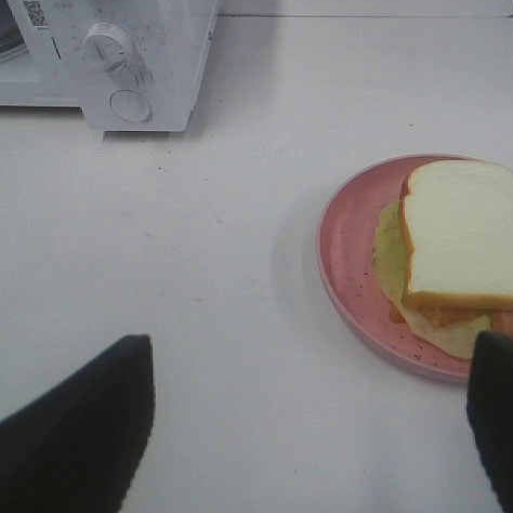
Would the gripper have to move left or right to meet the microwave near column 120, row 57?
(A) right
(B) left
(B)
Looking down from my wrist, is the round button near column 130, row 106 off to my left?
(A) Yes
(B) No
(A)
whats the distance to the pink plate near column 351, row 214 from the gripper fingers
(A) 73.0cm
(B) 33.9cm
(B)
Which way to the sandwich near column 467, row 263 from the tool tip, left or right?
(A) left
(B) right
(B)
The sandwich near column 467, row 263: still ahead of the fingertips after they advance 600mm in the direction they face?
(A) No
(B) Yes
(A)
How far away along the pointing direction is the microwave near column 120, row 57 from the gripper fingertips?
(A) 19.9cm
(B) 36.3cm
(B)
